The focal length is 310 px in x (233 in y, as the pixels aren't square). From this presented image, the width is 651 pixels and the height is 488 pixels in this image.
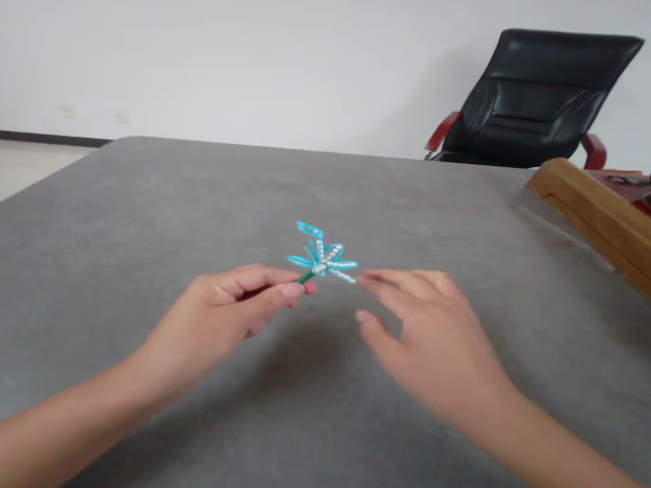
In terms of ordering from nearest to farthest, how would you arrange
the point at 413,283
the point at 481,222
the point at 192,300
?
1. the point at 192,300
2. the point at 413,283
3. the point at 481,222

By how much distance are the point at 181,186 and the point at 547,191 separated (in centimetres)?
69.5

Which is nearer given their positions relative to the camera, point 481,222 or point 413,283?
point 413,283

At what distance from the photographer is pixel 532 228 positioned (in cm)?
53.5

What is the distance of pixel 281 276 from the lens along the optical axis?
24.4 cm

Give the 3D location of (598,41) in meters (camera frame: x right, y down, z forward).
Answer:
(1.072, -1.037, 1.094)

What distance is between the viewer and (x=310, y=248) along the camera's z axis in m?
0.230

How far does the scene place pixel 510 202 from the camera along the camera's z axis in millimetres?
594

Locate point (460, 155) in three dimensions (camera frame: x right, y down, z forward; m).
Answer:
(0.748, -0.646, 1.673)

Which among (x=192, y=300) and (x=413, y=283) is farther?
(x=413, y=283)

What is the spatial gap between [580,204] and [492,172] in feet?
0.683

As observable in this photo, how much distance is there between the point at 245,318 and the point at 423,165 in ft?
2.066

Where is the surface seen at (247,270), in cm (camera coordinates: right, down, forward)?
(-5.7, 2.5, 23.4)

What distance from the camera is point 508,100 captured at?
4.453 feet

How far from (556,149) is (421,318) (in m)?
1.703

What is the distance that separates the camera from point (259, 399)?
0.296 meters

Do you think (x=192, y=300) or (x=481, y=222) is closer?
(x=192, y=300)

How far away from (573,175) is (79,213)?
2.756 feet

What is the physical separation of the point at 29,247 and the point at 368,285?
1.502ft

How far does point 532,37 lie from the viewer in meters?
1.137

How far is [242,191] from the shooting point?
21.74 inches

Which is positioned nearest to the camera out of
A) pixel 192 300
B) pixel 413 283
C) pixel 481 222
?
pixel 192 300

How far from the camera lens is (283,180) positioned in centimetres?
59.1
